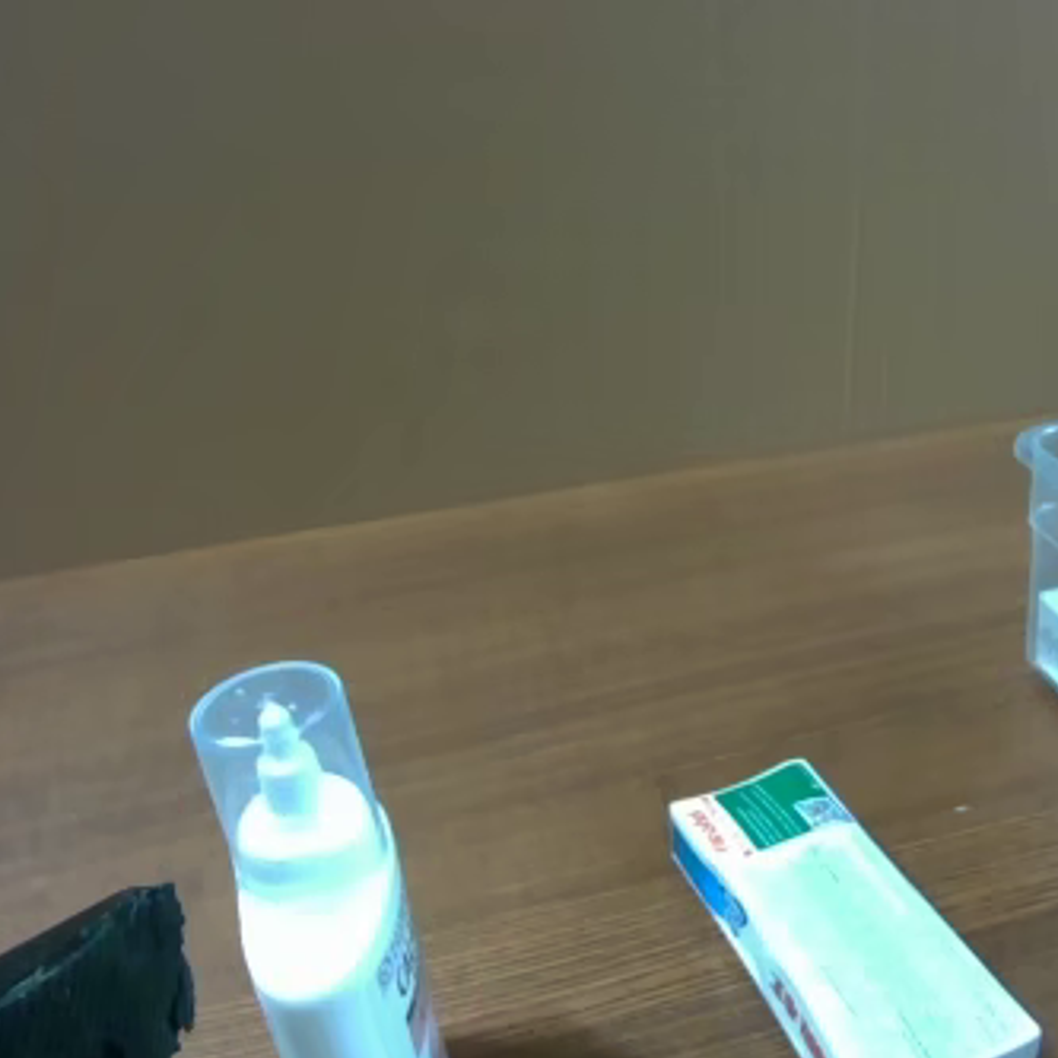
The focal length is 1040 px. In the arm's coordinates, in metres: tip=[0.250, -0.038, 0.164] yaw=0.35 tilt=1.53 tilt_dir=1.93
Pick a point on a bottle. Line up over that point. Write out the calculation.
Bottle: at (328, 942)
Spot straight below the gripper: below the image
Offset right in the image ≈ -0.078 m
Offset up in the image ≈ 0.072 m
Image right, in the arm's axes = (cos(yaw), sin(yaw)) = (cos(0.35), sin(0.35)) = (0.939, 0.343)
Image up, in the arm's axes = (-sin(yaw), cos(yaw)) = (-0.343, 0.939)
Move = offset right × image right + offset up × image up = -0.078 × (0.939, 0.343) + 0.072 × (-0.343, 0.939) = (-0.098, 0.041) m
Target = tip + move = (0.250, -0.038) + (-0.098, 0.041) = (0.152, 0.003) m
Length of the move = √((-0.098)² + 0.041²) = 0.106 m
Lined up before the move (within 0.02 m)? 0.106 ≥ 0.02, so no
